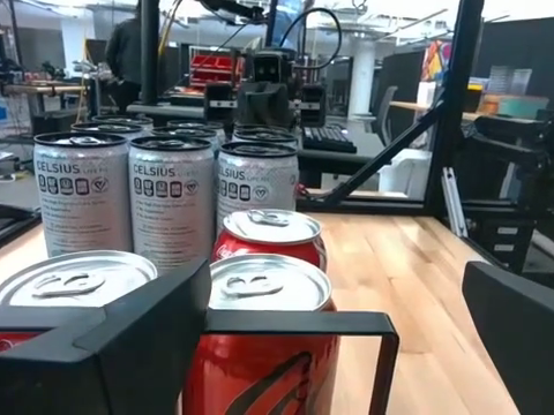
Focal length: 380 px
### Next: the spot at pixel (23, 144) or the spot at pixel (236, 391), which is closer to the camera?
the spot at pixel (236, 391)

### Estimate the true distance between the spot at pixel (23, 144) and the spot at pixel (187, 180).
471 centimetres

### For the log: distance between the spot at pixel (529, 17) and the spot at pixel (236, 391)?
417 centimetres

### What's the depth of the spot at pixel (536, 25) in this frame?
309 centimetres

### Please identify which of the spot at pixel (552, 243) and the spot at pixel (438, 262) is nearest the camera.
the spot at pixel (438, 262)

